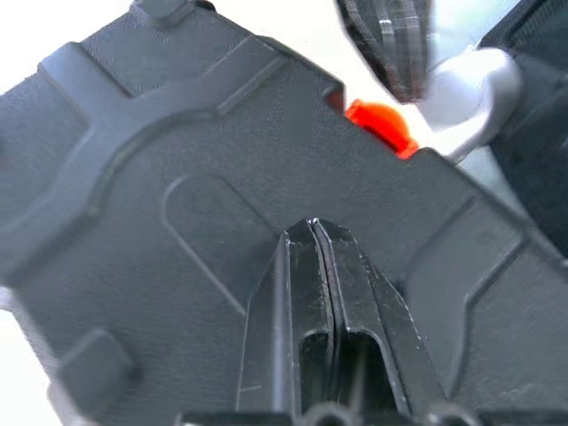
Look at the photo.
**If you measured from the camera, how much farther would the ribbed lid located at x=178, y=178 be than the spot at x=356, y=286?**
0.040 m

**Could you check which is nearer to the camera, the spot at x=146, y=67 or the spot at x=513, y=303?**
The spot at x=513, y=303

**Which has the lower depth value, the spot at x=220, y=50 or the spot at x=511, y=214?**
The spot at x=511, y=214

